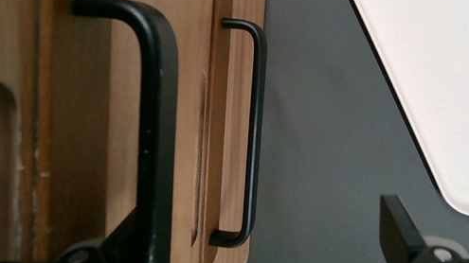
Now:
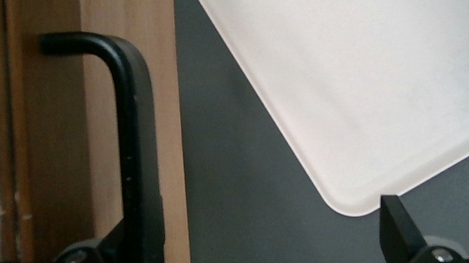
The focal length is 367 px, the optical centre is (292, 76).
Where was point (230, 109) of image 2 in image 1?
[355, 90]
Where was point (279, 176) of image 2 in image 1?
[395, 164]
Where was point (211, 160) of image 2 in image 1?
[327, 138]
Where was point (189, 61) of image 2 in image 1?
[319, 34]
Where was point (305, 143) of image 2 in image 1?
[430, 135]
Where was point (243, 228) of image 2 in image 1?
[349, 210]
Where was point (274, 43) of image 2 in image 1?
[413, 29]
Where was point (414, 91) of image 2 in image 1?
out of view
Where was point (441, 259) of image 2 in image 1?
on the gripper
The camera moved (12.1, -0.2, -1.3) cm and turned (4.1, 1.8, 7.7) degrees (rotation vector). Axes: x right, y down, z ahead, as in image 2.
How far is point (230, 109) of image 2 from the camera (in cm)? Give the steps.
Same point in image 1: (355, 90)
Lens distortion: small
Without the rotation = (355, 90) rotated by (-4.1, -1.8, -7.7) degrees = (347, 108)
Disparity in x = 347 − 230 = 117 px
Pixels from centre = 347 − 292 = 55 px
Depth = (focal length × move right − pixels from centre × move ahead) / disparity = (367 × 12.1 − 55 × (-1.3)) / 117 = (4440.7 − (-71.5)) / 117 = 4512.2 / 117 = 38.6 cm
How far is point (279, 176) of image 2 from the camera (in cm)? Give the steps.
Same point in image 1: (395, 164)
Lens distortion: small
Without the rotation = (395, 164) rotated by (-4.1, -1.8, -7.7) degrees = (397, 177)
Disparity in x = 397 − 279 = 118 px
Pixels from centre = 397 − 292 = 105 px
Depth = (focal length × move right − pixels from centre × move ahead) / disparity = (367 × 12.1 − 105 × (-1.3)) / 118 = (4440.7 − (-136.5)) / 118 = 4577.2 / 118 = 38.8 cm
